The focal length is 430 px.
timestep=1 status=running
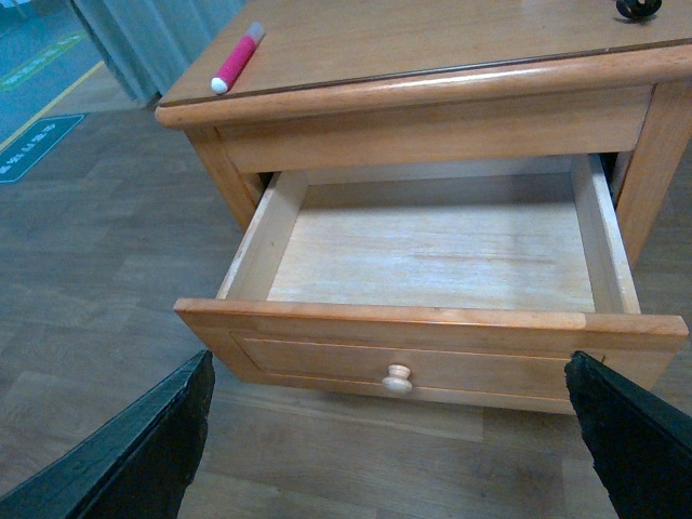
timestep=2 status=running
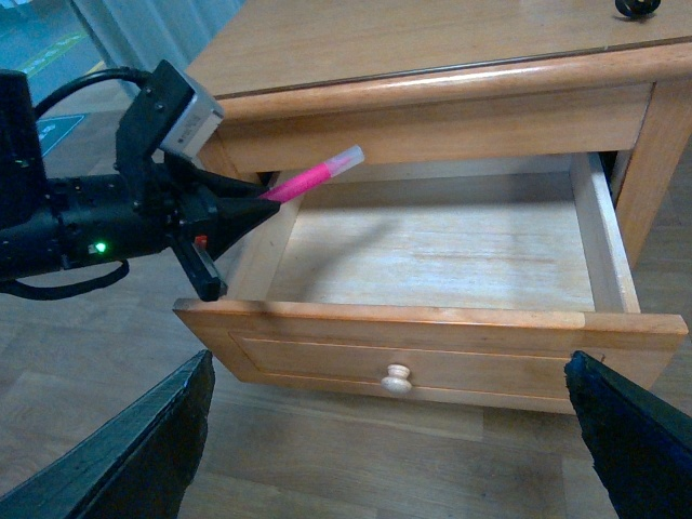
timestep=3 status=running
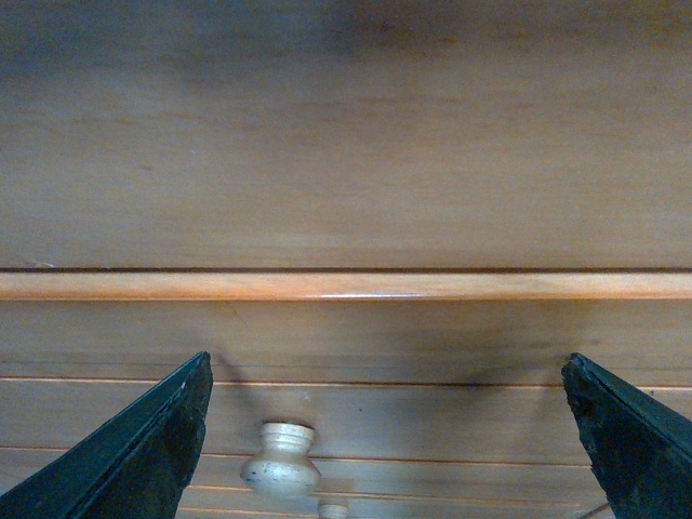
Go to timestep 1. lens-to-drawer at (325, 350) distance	354 mm
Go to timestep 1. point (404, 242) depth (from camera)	480 mm
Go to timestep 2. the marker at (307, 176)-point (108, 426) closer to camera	point (108, 426)
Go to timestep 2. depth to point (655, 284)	700 mm
